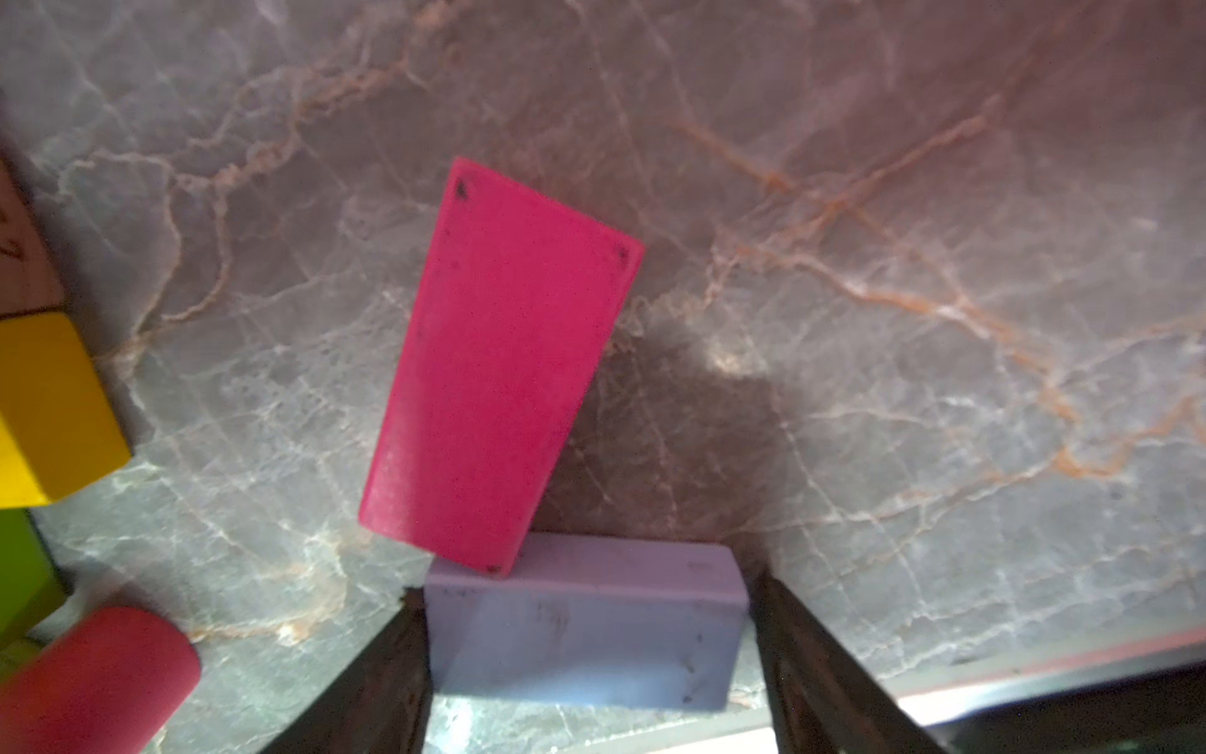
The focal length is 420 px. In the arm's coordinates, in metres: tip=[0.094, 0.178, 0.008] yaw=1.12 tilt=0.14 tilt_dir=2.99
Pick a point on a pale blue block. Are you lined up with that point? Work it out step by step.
Pale blue block: at (580, 636)
Where the gripper would land: (598, 610)
Error right in the image ≈ -0.003 m
Error up in the image ≈ 0.007 m, after correcting for the viewing angle (in raw pixels, the point is below the landing spot)
Image right, in the arm's axes = (cos(yaw), sin(yaw)) = (cos(1.12), sin(1.12)) = (0.436, 0.900)
Image up, in the arm's axes = (-sin(yaw), cos(yaw)) = (-0.900, 0.436)
Move = error right × image right + error up × image up = -0.003 × (0.436, 0.900) + 0.007 × (-0.900, 0.436) = (-0.008, 0.000) m
New position = tip + move = (0.094, 0.178) + (-0.008, 0.000) = (0.086, 0.178) m
Length of the move = √((-0.008)² + 0.000²) = 0.008 m
Lined up (within 0.02 m)? 0.008 < 0.02, so yes
